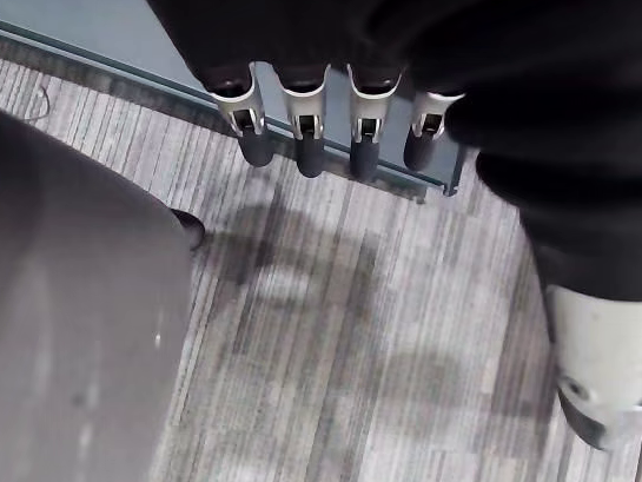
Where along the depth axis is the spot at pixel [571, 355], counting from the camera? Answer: Its depth is about 0.109 metres.
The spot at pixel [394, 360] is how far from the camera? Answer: That's 0.676 metres.
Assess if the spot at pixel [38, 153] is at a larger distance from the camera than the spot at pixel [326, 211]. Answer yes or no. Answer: no
